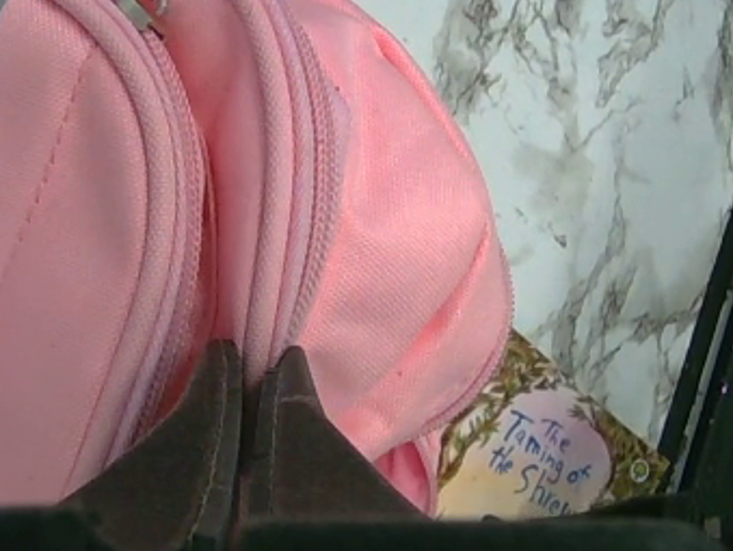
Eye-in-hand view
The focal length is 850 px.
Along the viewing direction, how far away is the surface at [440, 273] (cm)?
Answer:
about 17 centimetres
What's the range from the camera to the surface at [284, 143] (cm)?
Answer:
about 15 centimetres
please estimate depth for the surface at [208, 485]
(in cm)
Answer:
about 9 centimetres
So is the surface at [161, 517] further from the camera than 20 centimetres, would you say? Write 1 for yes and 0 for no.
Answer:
0
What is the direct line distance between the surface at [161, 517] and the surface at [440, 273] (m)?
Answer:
about 0.10 metres
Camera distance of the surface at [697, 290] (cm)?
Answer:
about 51 centimetres
